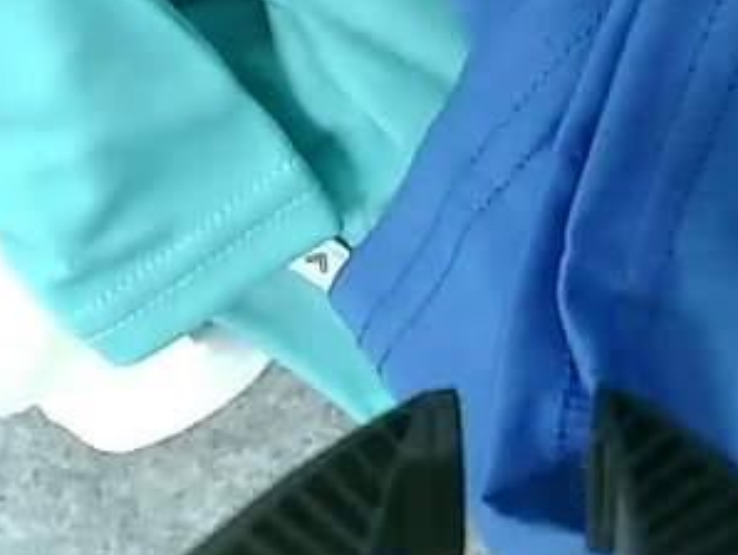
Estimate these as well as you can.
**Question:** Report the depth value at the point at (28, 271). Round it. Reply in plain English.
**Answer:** 22 centimeters, roughly.

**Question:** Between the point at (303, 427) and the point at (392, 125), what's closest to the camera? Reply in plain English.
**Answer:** The point at (392, 125), I think.

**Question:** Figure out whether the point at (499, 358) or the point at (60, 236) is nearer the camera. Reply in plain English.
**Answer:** Looks like the point at (499, 358).

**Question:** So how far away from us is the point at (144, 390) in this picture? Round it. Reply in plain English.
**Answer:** Looks like 24 centimeters.

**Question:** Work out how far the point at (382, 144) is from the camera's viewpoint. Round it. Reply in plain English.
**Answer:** Looks like 22 centimeters.

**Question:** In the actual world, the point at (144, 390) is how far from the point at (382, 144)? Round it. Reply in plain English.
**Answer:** It comes to 7 centimeters.

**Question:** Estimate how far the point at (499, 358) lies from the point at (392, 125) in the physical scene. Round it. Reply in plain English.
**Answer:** My estimate is 6 centimeters.

